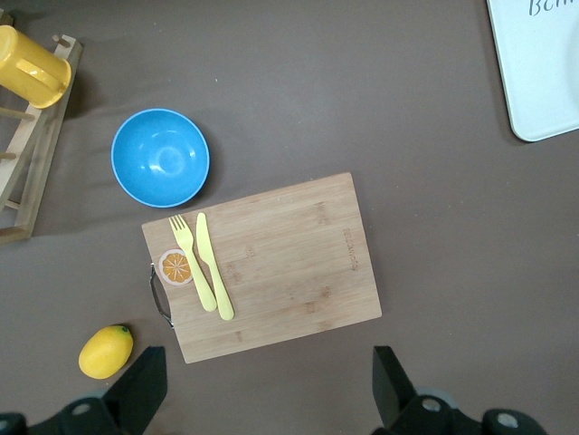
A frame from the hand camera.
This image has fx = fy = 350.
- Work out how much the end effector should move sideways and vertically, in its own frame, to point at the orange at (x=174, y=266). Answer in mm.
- left 172 millimeters, down 40 millimeters
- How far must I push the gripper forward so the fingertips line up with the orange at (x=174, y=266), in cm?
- approx. 37.1 centimeters
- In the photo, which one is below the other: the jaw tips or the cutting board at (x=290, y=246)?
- the jaw tips
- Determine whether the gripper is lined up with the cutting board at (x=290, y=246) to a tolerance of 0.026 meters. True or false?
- true
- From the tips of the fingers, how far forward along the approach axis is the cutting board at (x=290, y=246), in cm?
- approx. 37.8 centimeters
